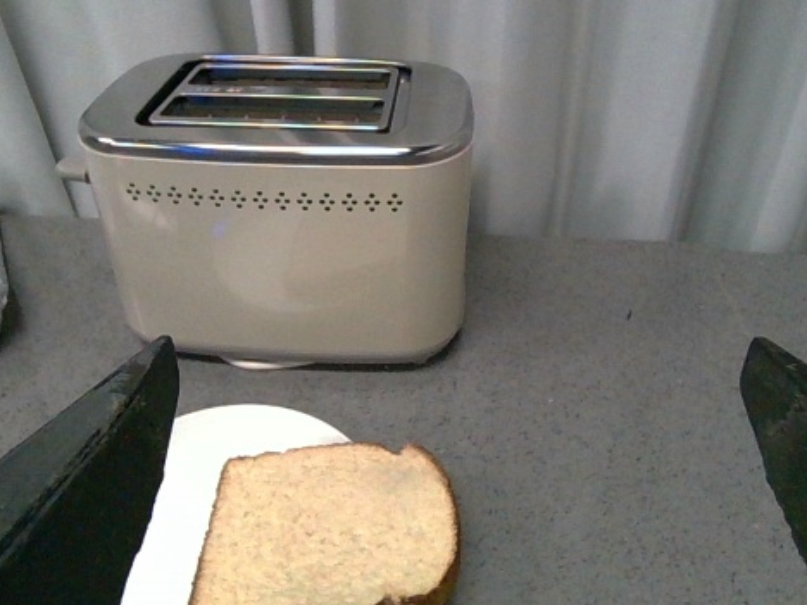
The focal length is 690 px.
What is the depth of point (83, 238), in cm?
64.3
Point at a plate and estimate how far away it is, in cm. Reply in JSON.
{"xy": [209, 435], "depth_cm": 43.3}
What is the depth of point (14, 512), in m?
0.065
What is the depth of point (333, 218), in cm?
41.7
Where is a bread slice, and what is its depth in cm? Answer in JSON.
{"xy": [347, 524], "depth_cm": 35.7}
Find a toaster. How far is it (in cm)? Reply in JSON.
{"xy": [281, 197], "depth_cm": 41.2}
